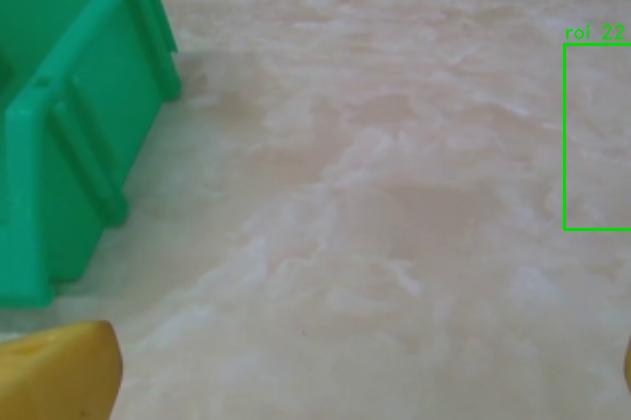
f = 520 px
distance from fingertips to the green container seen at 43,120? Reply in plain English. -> Distance from the fingertips to the green container seen at 43,120: 14.5 centimetres.
